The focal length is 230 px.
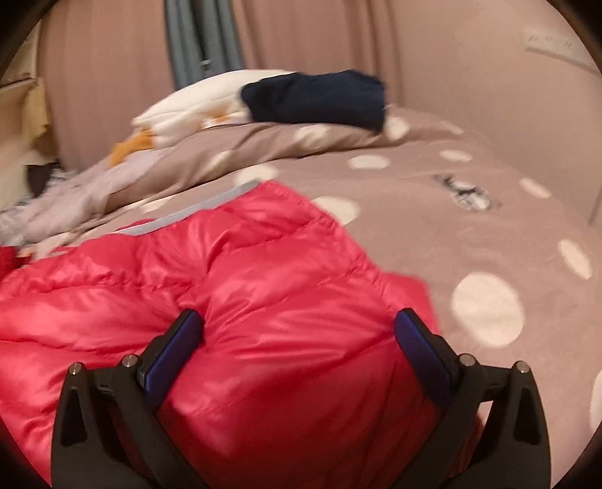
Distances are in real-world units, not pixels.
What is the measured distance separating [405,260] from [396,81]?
1332 mm

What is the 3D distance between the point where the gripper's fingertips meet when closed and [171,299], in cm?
8.5

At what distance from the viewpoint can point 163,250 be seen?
0.154 metres

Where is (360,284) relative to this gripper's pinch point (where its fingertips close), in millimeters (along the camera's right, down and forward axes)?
(34, -15, 5)

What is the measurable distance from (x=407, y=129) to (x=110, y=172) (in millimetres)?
701

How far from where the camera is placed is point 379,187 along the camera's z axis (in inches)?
11.15

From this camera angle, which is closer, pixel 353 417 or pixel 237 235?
pixel 353 417

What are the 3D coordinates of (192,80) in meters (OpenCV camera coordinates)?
(-0.544, -0.847, 0.848)

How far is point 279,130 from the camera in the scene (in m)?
0.406

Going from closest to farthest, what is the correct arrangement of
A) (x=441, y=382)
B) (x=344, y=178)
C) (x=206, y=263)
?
(x=441, y=382) → (x=206, y=263) → (x=344, y=178)

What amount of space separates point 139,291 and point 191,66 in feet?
4.058

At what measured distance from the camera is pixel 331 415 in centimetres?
8.1

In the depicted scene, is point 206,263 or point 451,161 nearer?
point 206,263

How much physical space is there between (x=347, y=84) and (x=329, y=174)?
9.84 inches

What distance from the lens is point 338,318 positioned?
0.115 metres

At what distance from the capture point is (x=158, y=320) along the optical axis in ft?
0.394

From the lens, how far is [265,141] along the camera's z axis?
1.300 feet

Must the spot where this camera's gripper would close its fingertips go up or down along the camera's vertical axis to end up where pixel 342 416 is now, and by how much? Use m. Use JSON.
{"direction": "down", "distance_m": 0.038}

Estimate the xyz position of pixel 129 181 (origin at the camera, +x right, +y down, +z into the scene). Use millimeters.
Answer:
(-350, -137, 365)

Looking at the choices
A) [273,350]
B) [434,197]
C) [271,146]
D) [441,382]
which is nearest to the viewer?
[441,382]

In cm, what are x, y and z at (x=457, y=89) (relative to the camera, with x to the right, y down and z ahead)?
(67.2, -68.2, 64.7)

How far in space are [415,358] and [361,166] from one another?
32.5cm

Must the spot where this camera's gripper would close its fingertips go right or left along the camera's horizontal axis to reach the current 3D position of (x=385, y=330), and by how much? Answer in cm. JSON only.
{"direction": "right", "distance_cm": 4.5}

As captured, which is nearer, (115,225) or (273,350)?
(273,350)

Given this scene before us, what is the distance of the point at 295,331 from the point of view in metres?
0.107

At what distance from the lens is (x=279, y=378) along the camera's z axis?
89 millimetres

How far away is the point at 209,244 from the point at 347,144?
365mm
